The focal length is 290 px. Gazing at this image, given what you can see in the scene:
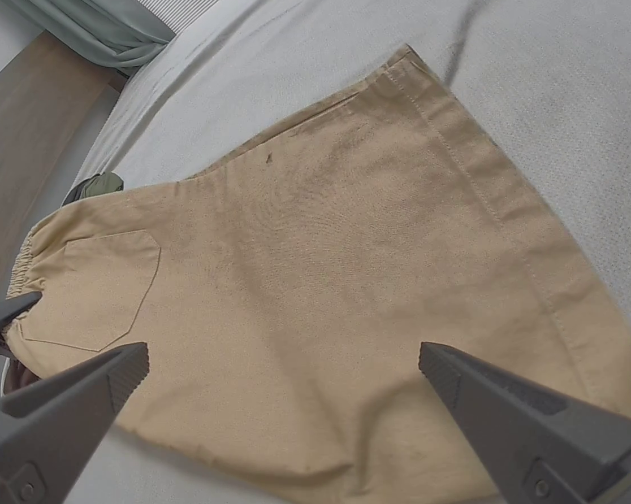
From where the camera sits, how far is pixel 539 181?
5.00 inches

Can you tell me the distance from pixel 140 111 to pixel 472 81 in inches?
29.71

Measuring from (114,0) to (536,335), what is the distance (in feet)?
4.81

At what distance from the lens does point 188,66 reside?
0.49 metres

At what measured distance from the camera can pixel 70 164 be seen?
2.720 ft

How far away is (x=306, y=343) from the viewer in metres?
0.17

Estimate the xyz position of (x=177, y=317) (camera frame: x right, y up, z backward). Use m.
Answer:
(-0.095, -0.049, -0.193)

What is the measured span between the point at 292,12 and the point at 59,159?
3.280ft

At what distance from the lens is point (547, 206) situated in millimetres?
122

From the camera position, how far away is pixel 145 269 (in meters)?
0.22

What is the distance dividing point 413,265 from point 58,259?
31.8cm

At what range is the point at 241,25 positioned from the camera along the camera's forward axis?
0.46 m

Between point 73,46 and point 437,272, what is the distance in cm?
147.6

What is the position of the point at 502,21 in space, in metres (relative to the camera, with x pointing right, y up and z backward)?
(0.148, 0.164, -0.159)

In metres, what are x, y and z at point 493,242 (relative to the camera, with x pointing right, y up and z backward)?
(0.087, 0.002, -0.134)

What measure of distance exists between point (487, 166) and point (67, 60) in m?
1.49

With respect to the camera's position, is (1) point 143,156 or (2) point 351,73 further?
(1) point 143,156

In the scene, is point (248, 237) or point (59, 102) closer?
point (248, 237)

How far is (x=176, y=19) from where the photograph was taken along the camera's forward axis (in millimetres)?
926

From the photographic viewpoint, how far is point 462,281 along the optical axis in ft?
0.45

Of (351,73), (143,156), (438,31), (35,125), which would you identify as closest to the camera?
(438,31)

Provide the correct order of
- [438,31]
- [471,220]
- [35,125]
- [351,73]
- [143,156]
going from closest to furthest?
1. [471,220]
2. [438,31]
3. [351,73]
4. [143,156]
5. [35,125]

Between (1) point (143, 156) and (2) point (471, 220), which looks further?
(1) point (143, 156)
